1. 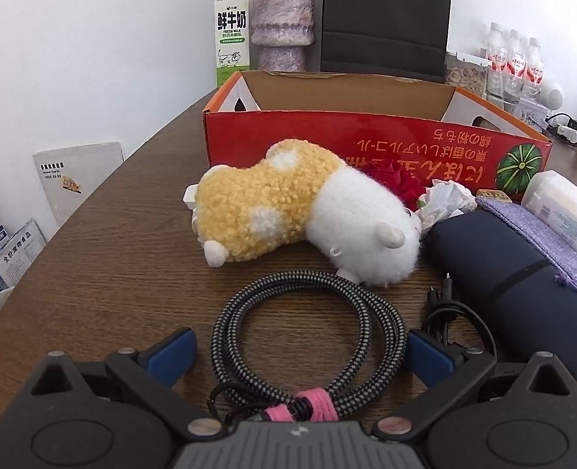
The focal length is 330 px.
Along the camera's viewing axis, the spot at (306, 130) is 237 mm out.
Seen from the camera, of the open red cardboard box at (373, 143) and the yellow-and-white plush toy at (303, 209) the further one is the open red cardboard box.
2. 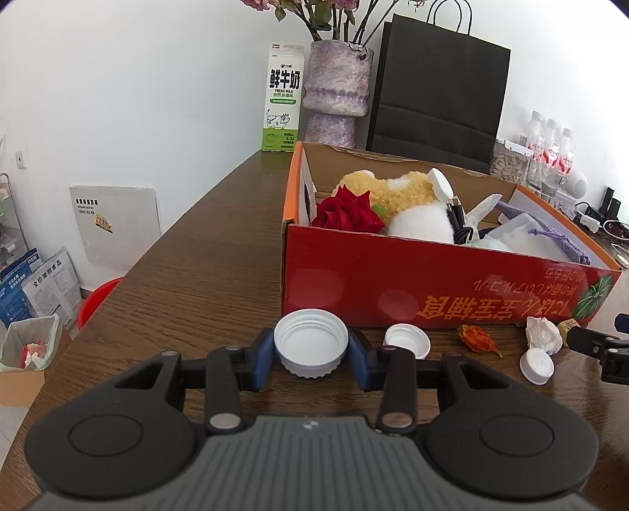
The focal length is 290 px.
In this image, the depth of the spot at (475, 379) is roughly 80 mm.
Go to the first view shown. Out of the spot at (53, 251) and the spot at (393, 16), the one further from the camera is the spot at (393, 16).
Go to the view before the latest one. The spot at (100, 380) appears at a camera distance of 80 mm.
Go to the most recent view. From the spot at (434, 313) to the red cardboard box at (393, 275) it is 47 mm.
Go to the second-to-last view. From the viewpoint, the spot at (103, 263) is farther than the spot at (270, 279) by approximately 29 mm.
